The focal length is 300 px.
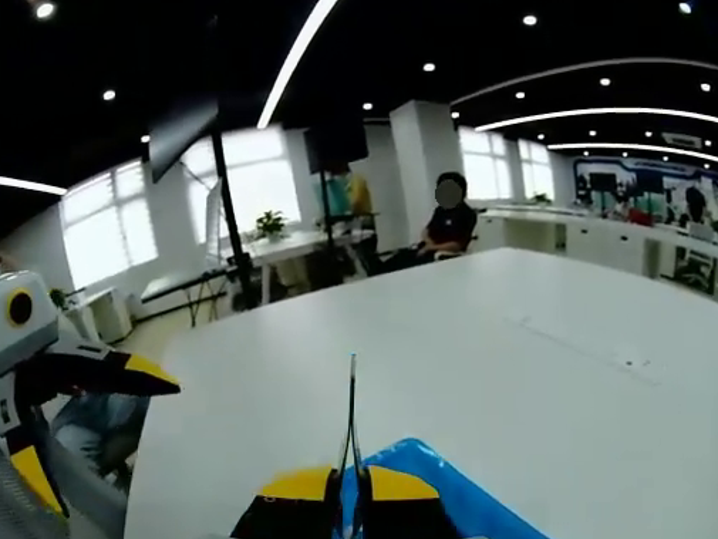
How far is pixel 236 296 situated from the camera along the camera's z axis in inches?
79.32

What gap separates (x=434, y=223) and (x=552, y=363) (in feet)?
6.21

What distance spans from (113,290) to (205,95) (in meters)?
3.45

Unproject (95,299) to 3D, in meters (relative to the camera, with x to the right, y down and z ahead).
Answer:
(-3.116, 0.188, 2.554)

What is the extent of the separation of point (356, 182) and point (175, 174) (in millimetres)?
2954

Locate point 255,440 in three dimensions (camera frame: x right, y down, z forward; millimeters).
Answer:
(-106, 170, 255)

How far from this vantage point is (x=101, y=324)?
104.34 inches

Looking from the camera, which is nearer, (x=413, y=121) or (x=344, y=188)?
(x=344, y=188)

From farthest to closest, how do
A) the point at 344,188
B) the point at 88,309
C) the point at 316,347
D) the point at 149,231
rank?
the point at 149,231, the point at 88,309, the point at 344,188, the point at 316,347

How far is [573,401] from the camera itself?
0.773 feet

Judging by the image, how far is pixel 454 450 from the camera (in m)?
0.21

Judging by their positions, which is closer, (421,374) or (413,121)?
(421,374)

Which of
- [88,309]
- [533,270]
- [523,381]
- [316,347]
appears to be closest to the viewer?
[523,381]

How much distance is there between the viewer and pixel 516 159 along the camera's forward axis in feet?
17.16

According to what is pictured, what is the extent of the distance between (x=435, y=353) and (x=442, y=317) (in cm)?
12.7

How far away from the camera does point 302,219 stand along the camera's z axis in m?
4.20

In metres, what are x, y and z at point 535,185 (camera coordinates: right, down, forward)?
(3.725, -1.939, 5.473)

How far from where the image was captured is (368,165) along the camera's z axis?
431.7 cm

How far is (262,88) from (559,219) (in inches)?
134.53

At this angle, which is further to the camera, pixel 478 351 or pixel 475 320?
pixel 475 320

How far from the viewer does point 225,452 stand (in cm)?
23.7

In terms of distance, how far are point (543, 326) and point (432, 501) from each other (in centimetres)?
44.6

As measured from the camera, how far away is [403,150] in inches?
149.41
